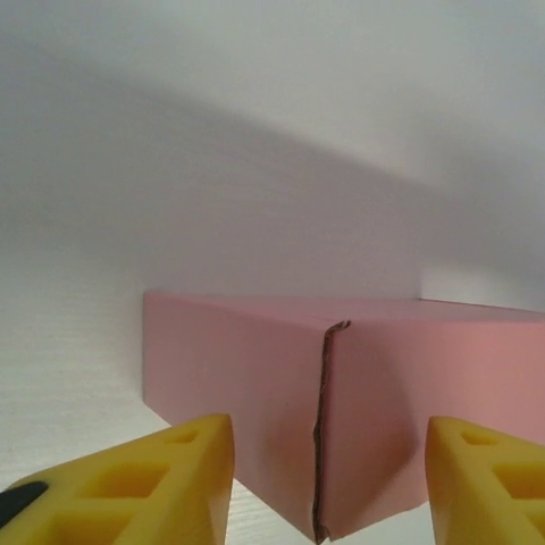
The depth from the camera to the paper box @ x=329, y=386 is 3.2 inches.
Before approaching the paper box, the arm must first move 0.1 inches to the left and 0.7 inches up.
